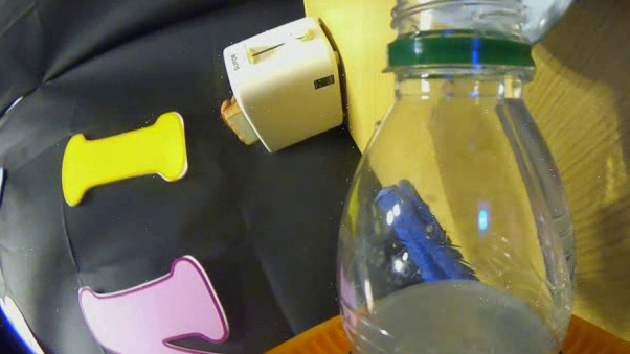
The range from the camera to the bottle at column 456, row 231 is 7 centimetres.
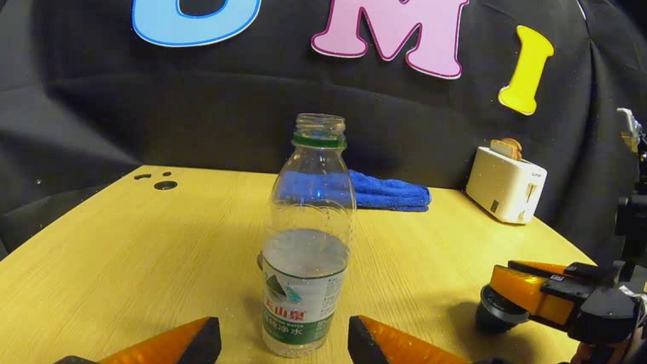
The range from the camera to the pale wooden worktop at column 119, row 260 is 27 centimetres.
